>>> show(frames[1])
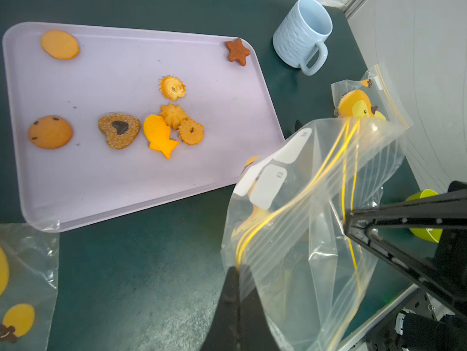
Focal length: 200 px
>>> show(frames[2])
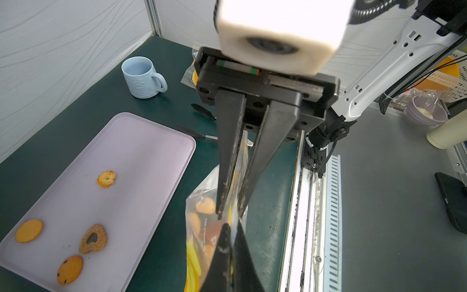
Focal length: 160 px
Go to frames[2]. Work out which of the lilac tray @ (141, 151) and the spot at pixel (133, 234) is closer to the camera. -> spot at pixel (133, 234)
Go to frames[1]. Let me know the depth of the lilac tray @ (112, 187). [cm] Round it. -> 26
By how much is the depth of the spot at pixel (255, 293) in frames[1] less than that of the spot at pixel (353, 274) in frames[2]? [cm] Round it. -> 29
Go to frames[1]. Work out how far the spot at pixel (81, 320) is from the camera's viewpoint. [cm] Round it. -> 23
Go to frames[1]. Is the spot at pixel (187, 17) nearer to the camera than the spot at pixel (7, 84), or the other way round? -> spot at pixel (7, 84)
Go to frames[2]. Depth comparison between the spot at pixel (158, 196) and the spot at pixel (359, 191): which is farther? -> spot at pixel (359, 191)
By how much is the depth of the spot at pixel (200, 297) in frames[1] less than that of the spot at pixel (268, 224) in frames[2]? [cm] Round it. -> 13
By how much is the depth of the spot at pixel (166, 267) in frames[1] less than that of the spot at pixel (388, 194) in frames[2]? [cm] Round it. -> 20
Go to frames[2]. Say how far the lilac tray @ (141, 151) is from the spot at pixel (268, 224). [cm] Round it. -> 38
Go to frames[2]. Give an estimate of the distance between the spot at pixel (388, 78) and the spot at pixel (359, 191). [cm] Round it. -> 30
